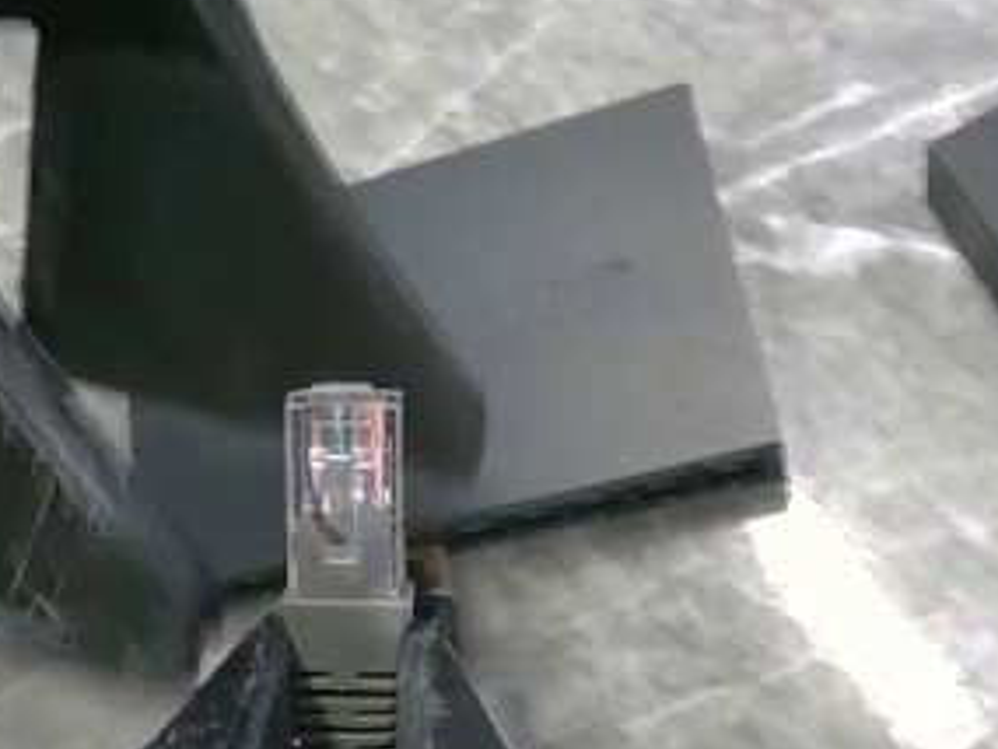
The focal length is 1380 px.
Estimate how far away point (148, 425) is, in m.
0.36
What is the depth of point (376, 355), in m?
0.19
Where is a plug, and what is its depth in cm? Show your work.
Pixel: (344, 488)
Endpoints: (285, 589), (411, 589)
Span in the image = 411 - 285 = 126 px
Actual span: about 1.3 cm
Distance = focal length * actual span / span in the image = 1380 * 1.3 / 126 = 14.2 cm
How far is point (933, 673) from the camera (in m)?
0.30
